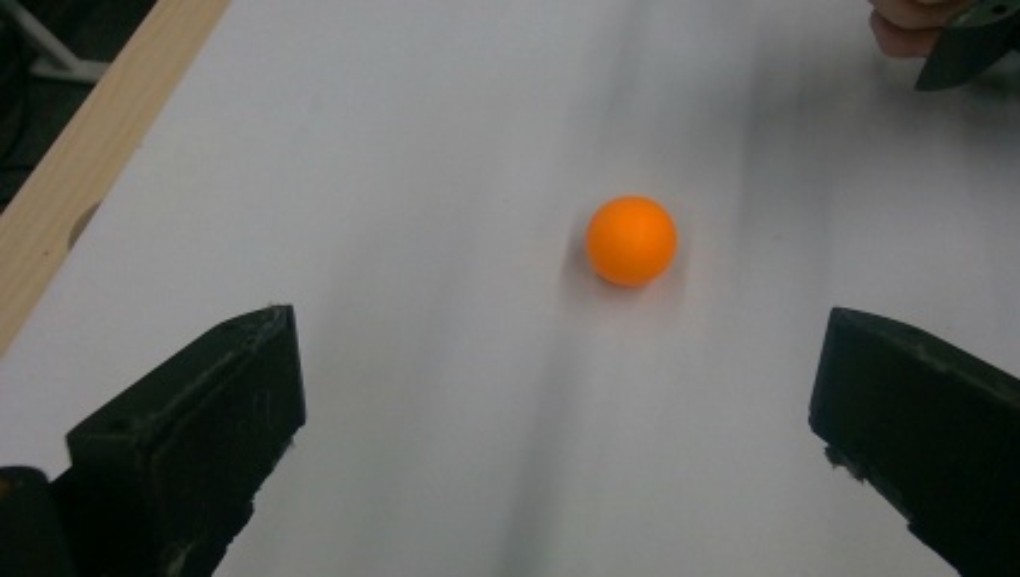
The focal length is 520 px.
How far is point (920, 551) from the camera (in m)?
0.19
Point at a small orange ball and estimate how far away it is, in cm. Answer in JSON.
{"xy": [631, 241], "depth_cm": 21.6}
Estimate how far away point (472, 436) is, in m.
0.23
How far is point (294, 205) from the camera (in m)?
0.29
